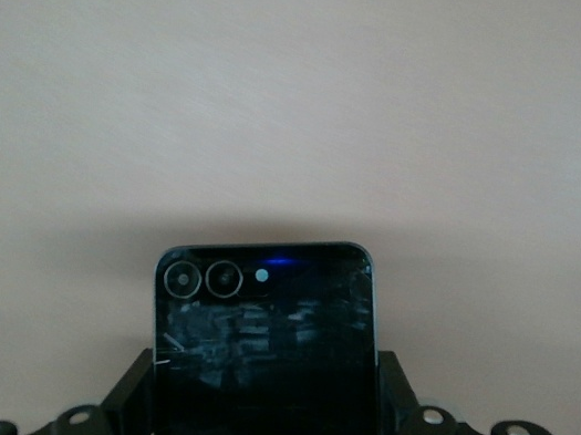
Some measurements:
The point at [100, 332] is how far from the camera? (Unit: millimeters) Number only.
213
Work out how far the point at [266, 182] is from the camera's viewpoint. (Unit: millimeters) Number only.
211
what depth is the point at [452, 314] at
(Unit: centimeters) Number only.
22.6
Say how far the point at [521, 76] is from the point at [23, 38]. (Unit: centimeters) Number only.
24.3
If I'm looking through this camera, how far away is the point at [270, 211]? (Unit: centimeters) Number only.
21.3
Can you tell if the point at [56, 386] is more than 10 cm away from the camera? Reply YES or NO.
YES
